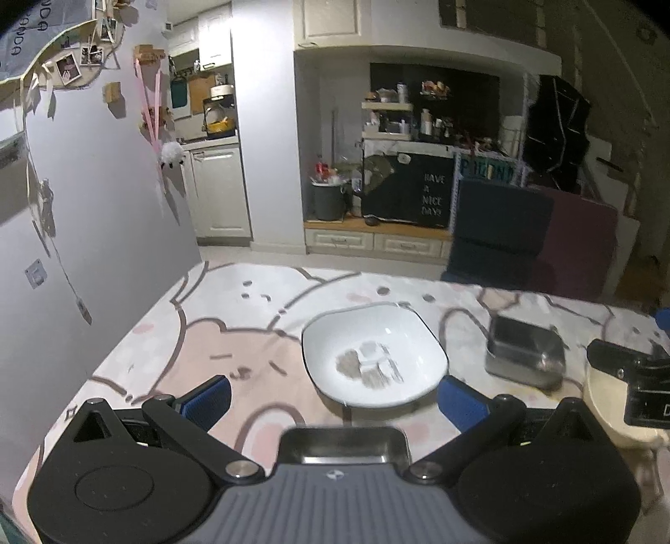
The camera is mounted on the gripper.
(1) distance camera the white bowl near (373,356)
Answer in cm.
Solution: Estimated at 46.5 centimeters.
(2) For this image, determine the depth of the steel tray near (526,352). Answer in cm.
Solution: That's 43.2 centimeters.
(3) How far off is the table near (176,335) from whoever took this picture (cm)?
Solution: Maybe 50.8 centimeters.
